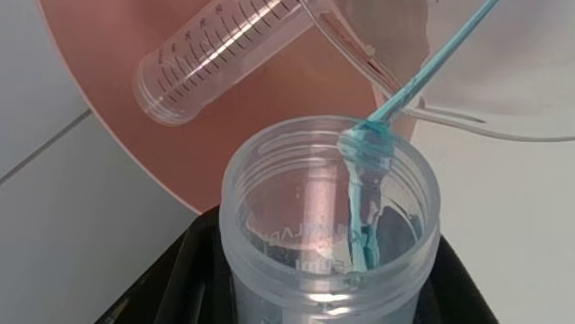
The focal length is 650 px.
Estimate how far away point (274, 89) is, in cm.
27.8
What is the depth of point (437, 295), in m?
0.102
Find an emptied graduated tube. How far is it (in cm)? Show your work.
Position in the image: (247, 24)
Endpoints: (196, 16), (243, 76)
Span in the image = √((243 − 196)² + (76 − 16)²) = 76 px
Real span ≈ 2.7 cm
Distance = focal length × real span / span in the image = 650 × 2.7 / 76 = 23.1 cm
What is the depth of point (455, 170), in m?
0.279
